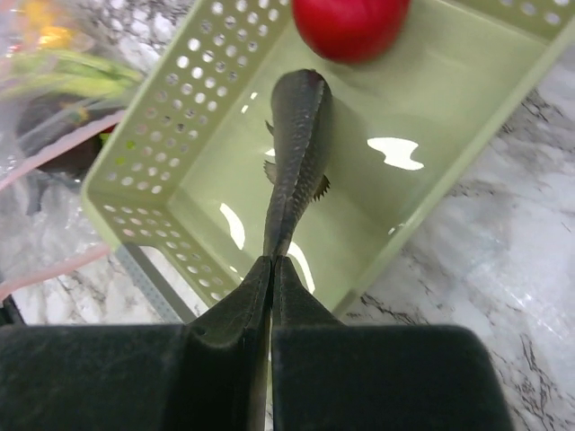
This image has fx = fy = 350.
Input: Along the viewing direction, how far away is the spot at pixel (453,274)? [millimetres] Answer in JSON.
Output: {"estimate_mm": 230}
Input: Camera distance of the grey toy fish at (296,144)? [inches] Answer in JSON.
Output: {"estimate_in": 6.9}
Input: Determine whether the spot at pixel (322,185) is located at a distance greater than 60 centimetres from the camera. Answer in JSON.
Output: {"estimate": false}
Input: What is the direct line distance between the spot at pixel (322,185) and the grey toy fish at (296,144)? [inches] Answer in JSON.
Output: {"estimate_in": 3.9}
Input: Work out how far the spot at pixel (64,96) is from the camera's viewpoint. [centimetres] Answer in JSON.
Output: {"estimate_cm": 32.2}
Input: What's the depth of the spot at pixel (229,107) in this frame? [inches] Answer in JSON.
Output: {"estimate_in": 12.3}
